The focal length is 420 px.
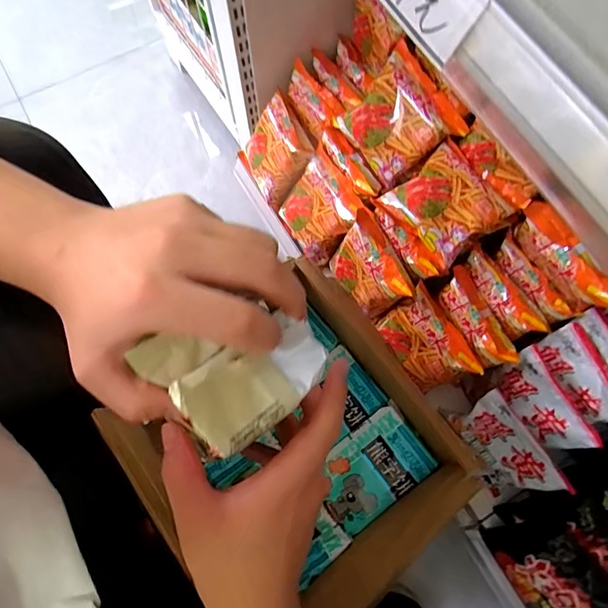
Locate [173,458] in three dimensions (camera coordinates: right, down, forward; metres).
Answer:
(-0.078, 0.092, 0.253)

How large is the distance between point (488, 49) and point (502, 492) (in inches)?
22.51

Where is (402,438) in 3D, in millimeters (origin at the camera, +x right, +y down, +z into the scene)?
(108, 147, 466)

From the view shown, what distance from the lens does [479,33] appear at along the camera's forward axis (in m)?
0.217

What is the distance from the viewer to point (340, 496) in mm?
461

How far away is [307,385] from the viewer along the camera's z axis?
9.32 inches

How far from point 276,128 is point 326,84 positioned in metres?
0.102

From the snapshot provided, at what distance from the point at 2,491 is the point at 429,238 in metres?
0.493

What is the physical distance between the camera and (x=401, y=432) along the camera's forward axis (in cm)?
46.8

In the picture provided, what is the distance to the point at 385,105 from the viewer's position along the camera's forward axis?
1.840 ft

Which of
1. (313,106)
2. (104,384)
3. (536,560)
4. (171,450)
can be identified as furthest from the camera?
(313,106)

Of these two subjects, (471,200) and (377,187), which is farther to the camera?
(377,187)

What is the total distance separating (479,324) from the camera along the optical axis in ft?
1.772

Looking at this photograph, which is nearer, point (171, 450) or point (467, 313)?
point (171, 450)

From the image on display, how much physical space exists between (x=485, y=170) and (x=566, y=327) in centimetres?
22.8

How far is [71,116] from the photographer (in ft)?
3.100

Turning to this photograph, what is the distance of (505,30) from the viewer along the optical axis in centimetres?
21.4

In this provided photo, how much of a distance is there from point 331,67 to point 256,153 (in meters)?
0.175

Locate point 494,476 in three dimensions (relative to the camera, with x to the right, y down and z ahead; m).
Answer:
(0.246, 0.223, 0.549)

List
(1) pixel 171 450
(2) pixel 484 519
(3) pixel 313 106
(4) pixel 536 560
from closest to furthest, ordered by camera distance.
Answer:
(1) pixel 171 450 → (4) pixel 536 560 → (2) pixel 484 519 → (3) pixel 313 106

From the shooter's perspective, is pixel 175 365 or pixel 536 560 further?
pixel 536 560

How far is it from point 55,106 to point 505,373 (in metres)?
1.040

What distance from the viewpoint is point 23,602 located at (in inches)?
10.52
